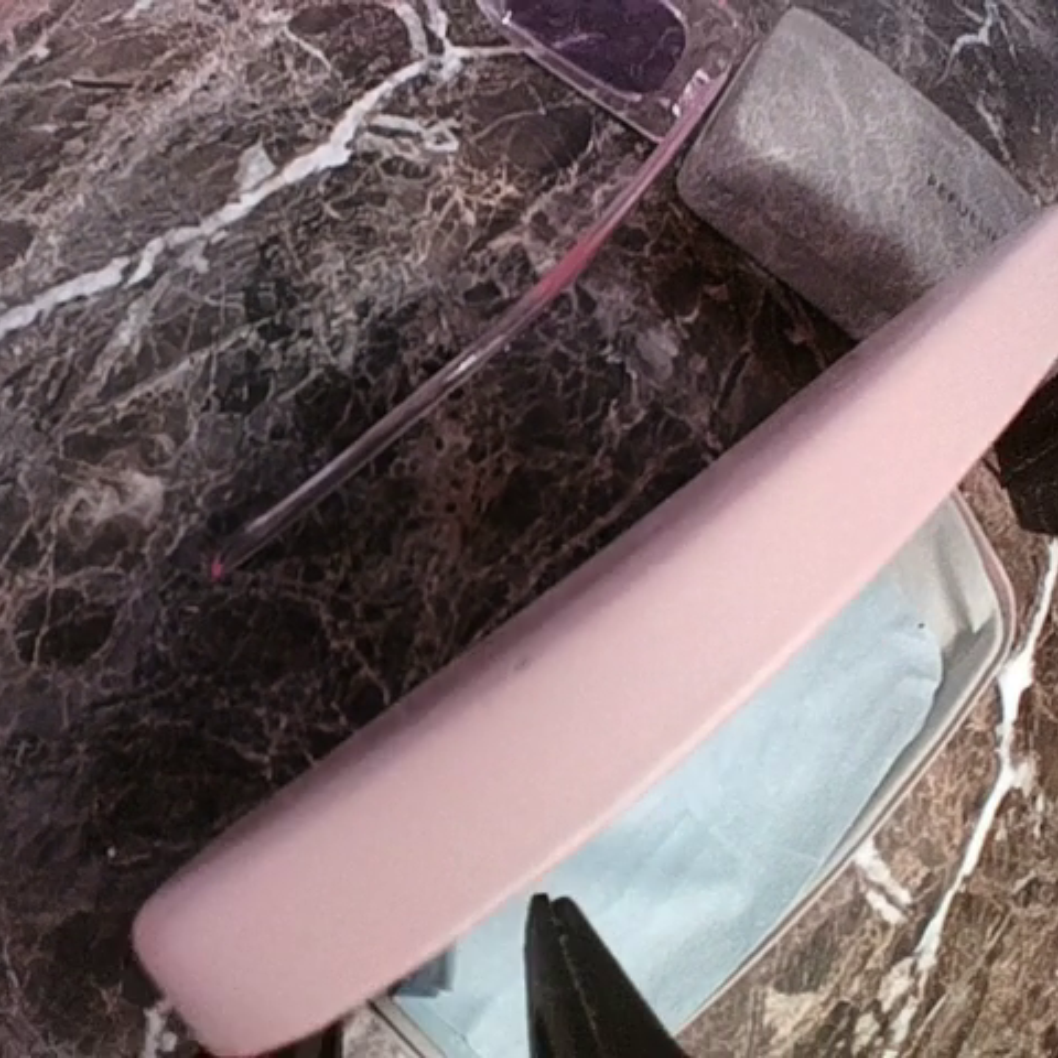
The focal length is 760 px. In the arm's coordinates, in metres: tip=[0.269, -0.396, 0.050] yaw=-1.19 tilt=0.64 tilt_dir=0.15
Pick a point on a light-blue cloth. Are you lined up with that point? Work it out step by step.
Light-blue cloth: pixel (713, 858)
Where the gripper would land if lowered straight down: (400, 871)
Error right in the picture ~ 0.062 m
Error up in the picture ~ -0.003 m
Picture right, in the arm's axes = (cos(yaw), sin(yaw)) = (cos(-1.19), sin(-1.19)) = (0.372, -0.928)
Picture up, in the arm's axes = (-sin(yaw), cos(yaw)) = (0.928, 0.372)
Move = error right * picture right + error up * picture up = 0.062 * (0.372, -0.928) + (-0.003) * (0.928, 0.372) = (0.020, -0.059) m
Goal = tip + move = (0.269, -0.396) + (0.020, -0.059) = (0.289, -0.455) m
Distance to move = sqrt(0.020**2 + (-0.059)**2) = 0.062 m
Lined up (within 0.02 m)? 0.062 >= 0.02, so no
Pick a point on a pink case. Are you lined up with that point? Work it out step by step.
Pink case: pixel (439, 814)
Where the gripper would land if lowered straight down: (400, 871)
Error right in the picture ~ -0.007 m, after correcting for the viewing angle (in raw pixels, the point is right of the landing spot)
Error up in the picture ~ 0.025 m
Picture right, in the arm's axes = (cos(yaw), sin(yaw)) = (cos(-1.19), sin(-1.19)) = (0.372, -0.928)
Picture up, in the arm's axes = (-sin(yaw), cos(yaw)) = (0.928, 0.372)
Move = error right * picture right + error up * picture up = -0.007 * (0.372, -0.928) + 0.025 * (0.928, 0.372) = (0.021, 0.016) m
Goal = tip + move = (0.269, -0.396) + (0.021, 0.016) = (0.290, -0.380) m
Distance to move = sqrt(0.021**2 + 0.016**2) = 0.026 m
Lined up (within 0.02 m)? 0.026 >= 0.02, so no
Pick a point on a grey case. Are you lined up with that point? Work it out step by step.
Grey case: pixel (825, 166)
Where the gripper would land if lowered straight down: (400, 871)
Error right in the picture ~ 0.087 m
Error up in the picture ~ 0.134 m
Picture right, in the arm's axes = (cos(yaw), sin(yaw)) = (cos(-1.19), sin(-1.19)) = (0.372, -0.928)
Picture up, in the arm's axes = (-sin(yaw), cos(yaw)) = (0.928, 0.372)
Move = error right * picture right + error up * picture up = 0.087 * (0.372, -0.928) + 0.134 * (0.928, 0.372) = (0.157, -0.031) m
Goal = tip + move = (0.269, -0.396) + (0.157, -0.031) = (0.426, -0.427) m
Distance to move = sqrt(0.157**2 + (-0.031)**2) = 0.160 m
Lined up (within 0.02 m)? 0.160 >= 0.02, so no
